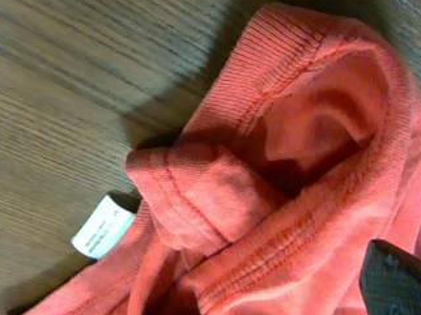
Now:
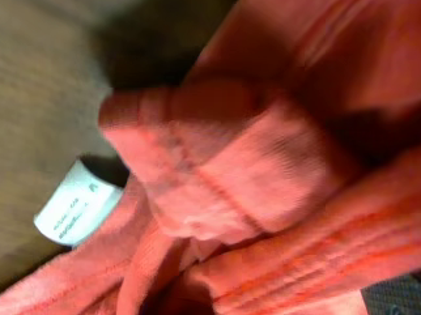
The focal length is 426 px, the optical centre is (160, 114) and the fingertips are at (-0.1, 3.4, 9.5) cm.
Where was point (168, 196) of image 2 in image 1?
[165, 214]
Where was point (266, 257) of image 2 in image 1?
[229, 258]
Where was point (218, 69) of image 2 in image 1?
[193, 137]
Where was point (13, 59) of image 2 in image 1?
[75, 130]
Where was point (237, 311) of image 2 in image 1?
[212, 299]
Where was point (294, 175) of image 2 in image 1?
[239, 198]
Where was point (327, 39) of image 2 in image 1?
[252, 122]
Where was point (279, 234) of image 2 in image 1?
[236, 243]
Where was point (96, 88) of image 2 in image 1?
[122, 148]
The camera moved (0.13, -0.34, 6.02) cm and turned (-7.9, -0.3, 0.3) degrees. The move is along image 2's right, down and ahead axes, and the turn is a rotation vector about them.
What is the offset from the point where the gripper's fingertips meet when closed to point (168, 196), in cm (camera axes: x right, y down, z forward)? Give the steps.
In image 1: (165, 214)
Lens distortion: small
Without the rotation = (165, 214) rotated by (7.9, 0.3, -0.3) degrees = (167, 154)
Disparity in y = 154 - 196 = -42 px
Pixels from centre = 154 - 114 = 40 px
Depth = (focal length * move down - pixels from centre * move ahead) / disparity = (426 * (-0.34) - 40 * 6.02) / (-42) = (-144.84 - 240.8) / (-42) = -385.64 / (-42) = 9.2 cm
Right of the camera = (x - centre x) * depth / focal length = (168 - 160) * 9.2 / 426 = 0.2 cm
Down from the camera = (y - centre y) * depth / focal length = (196 - 114) * 9.2 / 426 = 1.8 cm
From the fingertips = (right, down, depth) - fingertips = (0.2, 1.8, 9.2) - (-0.1, 3.4, 9.5) = (0.3, -1.6, -0.3) cm
If I closed now, would that point be between the fingertips? maybe
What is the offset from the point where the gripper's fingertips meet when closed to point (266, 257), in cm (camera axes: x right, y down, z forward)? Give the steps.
In image 1: (229, 258)
Lens distortion: small
Without the rotation = (229, 258) rotated by (7.9, 0.3, -0.3) degrees = (229, 195)
Disparity in y = 195 - 257 = -62 px
Pixels from centre = 195 - 114 = 81 px
Depth = (focal length * move down - pixels from centre * move ahead) / disparity = (426 * (-0.34) - 81 * 6.02) / (-62) = (-144.84 - 487.62) / (-62) = -632.46 / (-62) = 10.2 cm
Right of the camera = (x - centre x) * depth / focal length = (266 - 160) * 10.2 / 426 = 2.5 cm
Down from the camera = (y - centre y) * depth / focal length = (257 - 114) * 10.2 / 426 = 3.4 cm
From the fingertips = (right, down, depth) - fingertips = (2.5, 3.4, 10.2) - (-0.1, 3.4, 9.5) = (2.6, 0.0, 0.7) cm
If I closed now, would that point be between the fingertips? maybe
